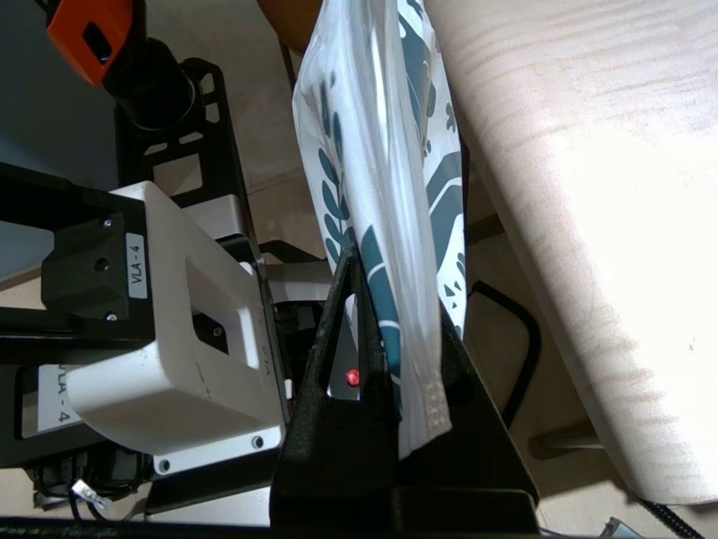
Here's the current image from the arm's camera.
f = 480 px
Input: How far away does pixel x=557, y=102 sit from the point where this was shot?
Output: Relative to the camera, pixel x=557, y=102 sits at a depth of 31.9 cm.
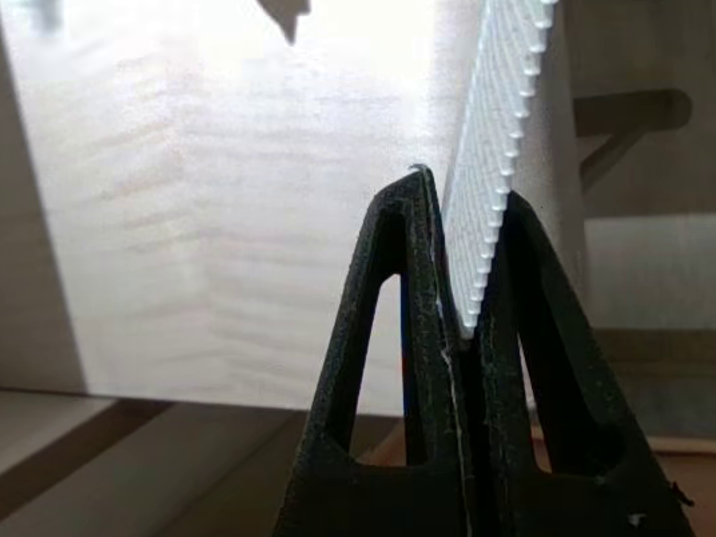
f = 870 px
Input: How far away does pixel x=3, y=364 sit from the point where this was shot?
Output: Relative to the camera, pixel x=3, y=364 sits at a depth of 41.3 cm.
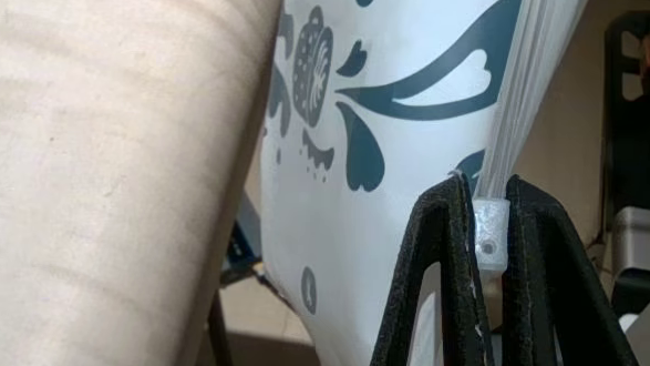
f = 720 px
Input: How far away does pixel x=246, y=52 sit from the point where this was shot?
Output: Relative to the camera, pixel x=246, y=52 sits at a depth of 35.1 cm.
